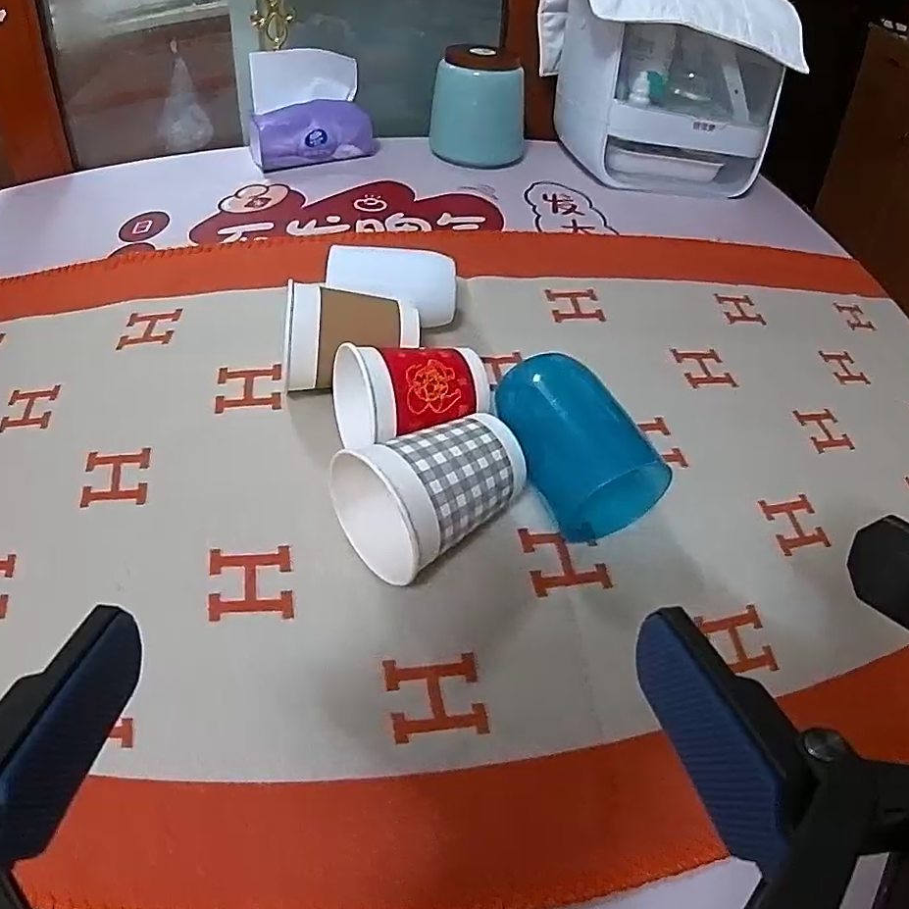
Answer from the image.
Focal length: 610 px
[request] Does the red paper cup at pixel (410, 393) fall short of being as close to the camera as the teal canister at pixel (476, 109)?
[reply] No
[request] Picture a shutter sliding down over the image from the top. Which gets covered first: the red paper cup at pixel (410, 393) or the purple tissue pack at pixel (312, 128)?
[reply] The purple tissue pack
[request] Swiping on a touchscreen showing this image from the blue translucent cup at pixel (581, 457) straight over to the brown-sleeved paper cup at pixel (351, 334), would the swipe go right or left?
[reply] Left
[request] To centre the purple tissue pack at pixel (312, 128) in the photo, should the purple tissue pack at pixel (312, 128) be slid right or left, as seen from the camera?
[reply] Right
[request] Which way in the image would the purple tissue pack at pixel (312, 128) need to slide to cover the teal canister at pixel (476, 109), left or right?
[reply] Right
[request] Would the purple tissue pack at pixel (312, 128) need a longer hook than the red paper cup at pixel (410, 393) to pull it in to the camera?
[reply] Yes
